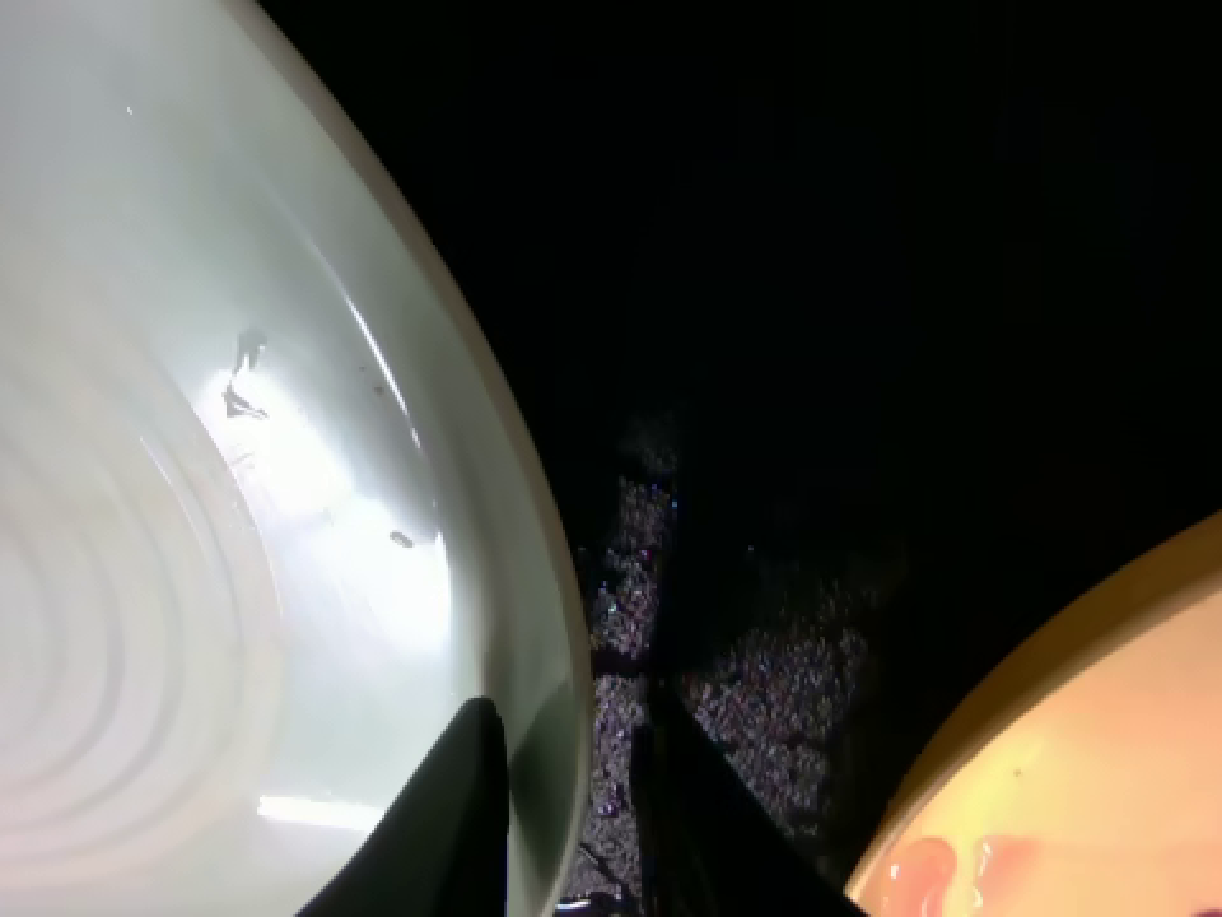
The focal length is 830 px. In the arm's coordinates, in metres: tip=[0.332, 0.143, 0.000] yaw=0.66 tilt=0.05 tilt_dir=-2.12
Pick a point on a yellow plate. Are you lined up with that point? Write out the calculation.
Yellow plate: at (1192, 714)
Where the gripper would land: (545, 758)
Gap right in the picture ≈ 0.072 m
Gap up in the picture ≈ 0.006 m
Picture right, in the arm's axes = (cos(yaw), sin(yaw)) = (cos(0.66), sin(0.66)) = (0.790, 0.613)
Picture up, in the arm's axes = (-sin(yaw), cos(yaw)) = (-0.613, 0.790)
Move = gap right × picture right + gap up × picture up = 0.072 × (0.790, 0.613) + 0.006 × (-0.613, 0.790) = (0.053, 0.049) m
Target = tip + move = (0.332, 0.143) + (0.053, 0.049) = (0.385, 0.192) m
Distance to move = √(0.053² + 0.049²) = 0.072 m
Lined up (within 0.02 m)? 0.072 ≥ 0.02, so no
